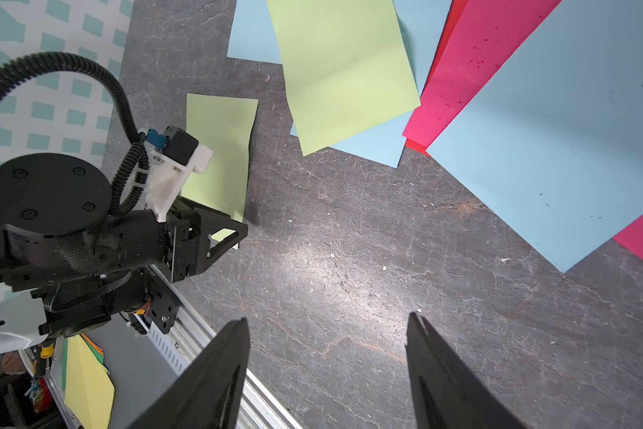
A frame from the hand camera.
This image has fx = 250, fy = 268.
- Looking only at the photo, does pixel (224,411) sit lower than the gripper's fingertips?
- yes
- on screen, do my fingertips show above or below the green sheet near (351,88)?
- below
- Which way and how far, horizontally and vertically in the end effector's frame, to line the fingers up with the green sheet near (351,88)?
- 0.032 m to the right / 0.066 m up
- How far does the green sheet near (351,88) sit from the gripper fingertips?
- 0.264 m
